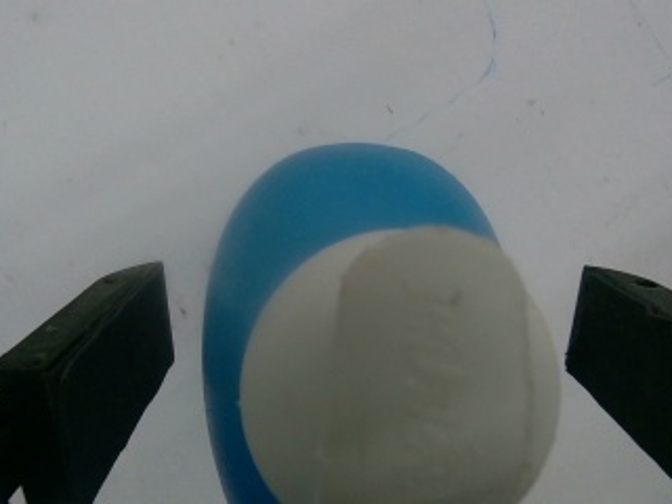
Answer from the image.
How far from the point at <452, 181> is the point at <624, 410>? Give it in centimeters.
Straight line: 16.6 cm.
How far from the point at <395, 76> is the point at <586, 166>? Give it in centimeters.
Straight line: 11.3 cm.
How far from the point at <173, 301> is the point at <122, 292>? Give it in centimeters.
Straight line: 15.1 cm.
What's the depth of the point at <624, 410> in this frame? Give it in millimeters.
Looks like 84 mm.
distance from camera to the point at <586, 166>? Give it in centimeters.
Roughly 24.6 cm from the viewpoint.
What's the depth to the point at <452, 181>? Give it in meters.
That's 0.236 m.
